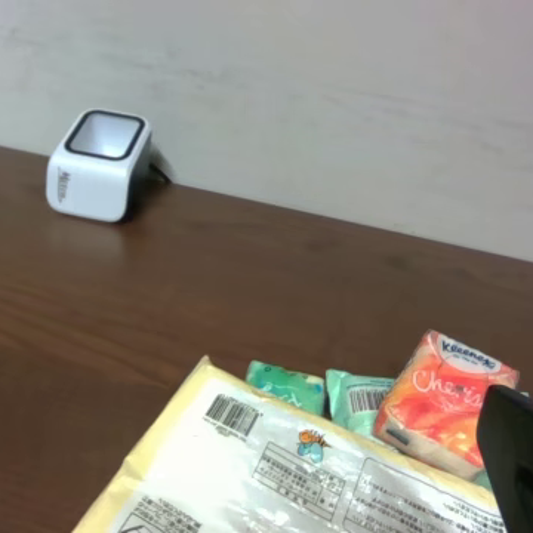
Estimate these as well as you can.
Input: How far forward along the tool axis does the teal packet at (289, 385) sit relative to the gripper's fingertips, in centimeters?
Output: 17.0 cm
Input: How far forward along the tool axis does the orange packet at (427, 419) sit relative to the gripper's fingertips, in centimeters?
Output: 11.6 cm
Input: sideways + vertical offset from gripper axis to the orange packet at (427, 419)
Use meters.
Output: 0.102 m right, 0.100 m down
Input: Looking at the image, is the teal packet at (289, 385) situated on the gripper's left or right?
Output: Right
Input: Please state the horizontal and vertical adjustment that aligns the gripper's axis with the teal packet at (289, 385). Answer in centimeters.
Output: 4.0 cm right, 12.2 cm down
